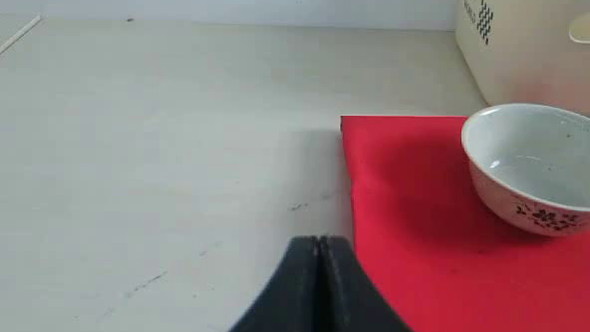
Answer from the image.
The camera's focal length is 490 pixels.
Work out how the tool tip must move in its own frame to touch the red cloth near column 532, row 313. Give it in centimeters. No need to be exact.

13 right, then 13 down, then 15 forward

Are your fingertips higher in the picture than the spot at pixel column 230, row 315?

yes

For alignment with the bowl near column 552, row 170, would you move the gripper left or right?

right

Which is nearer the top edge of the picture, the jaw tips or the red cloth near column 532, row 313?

the jaw tips

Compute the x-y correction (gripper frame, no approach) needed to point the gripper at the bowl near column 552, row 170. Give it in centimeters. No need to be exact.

19 right, then 9 down

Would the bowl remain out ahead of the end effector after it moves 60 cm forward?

no

